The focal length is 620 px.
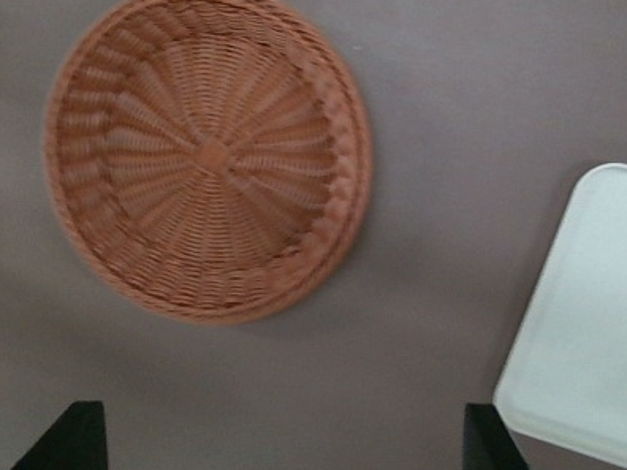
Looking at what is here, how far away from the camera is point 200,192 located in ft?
1.90

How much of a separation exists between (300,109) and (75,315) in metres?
0.32

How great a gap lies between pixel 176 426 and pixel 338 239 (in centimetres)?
28.1

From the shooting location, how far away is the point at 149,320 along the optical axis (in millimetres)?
629

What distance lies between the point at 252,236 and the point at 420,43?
233 millimetres

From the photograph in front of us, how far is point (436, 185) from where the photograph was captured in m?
0.56

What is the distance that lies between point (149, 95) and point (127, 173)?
0.08 meters

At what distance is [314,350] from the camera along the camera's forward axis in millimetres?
607

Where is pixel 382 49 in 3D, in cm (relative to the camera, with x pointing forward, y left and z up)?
(54.1, -6.2, 16.6)

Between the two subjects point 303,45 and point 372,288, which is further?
point 372,288

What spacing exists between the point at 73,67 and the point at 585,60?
442 mm

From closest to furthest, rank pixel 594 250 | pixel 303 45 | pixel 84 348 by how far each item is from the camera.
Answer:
pixel 303 45 → pixel 594 250 → pixel 84 348

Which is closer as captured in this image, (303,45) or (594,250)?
(303,45)

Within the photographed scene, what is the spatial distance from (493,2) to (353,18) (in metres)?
0.12

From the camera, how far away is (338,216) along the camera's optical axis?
0.53 metres

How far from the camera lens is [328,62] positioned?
0.49m

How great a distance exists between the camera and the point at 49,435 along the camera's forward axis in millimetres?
131

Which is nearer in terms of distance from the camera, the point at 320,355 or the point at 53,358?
the point at 320,355

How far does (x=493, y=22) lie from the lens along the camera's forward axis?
522 millimetres

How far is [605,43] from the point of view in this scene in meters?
0.51

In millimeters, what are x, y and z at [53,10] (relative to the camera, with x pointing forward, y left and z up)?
(582, 247, 214)

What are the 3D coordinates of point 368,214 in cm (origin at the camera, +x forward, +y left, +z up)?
(57.2, -5.1, 2.0)

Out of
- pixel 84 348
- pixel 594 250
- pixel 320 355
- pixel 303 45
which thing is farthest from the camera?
pixel 84 348
